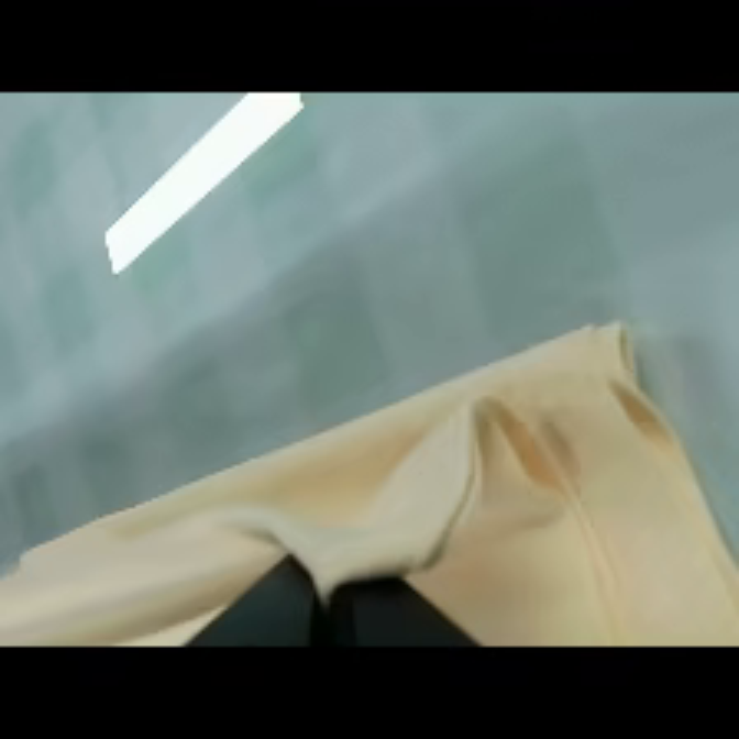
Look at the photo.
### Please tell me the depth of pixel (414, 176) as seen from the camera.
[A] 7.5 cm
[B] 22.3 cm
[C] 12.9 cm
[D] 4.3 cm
[B] 22.3 cm

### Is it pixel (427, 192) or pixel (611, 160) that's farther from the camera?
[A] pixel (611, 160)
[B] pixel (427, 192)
[B] pixel (427, 192)

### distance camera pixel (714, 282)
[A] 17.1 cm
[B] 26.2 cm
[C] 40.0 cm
[A] 17.1 cm

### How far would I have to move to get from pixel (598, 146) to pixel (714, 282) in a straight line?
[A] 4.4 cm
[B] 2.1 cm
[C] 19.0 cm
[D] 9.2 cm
[A] 4.4 cm

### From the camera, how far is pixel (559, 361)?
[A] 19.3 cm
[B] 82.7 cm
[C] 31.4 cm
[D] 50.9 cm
[A] 19.3 cm

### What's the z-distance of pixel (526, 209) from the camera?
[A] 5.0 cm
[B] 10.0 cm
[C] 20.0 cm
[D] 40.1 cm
[C] 20.0 cm

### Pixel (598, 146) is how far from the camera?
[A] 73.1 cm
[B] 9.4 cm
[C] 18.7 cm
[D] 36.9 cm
[C] 18.7 cm

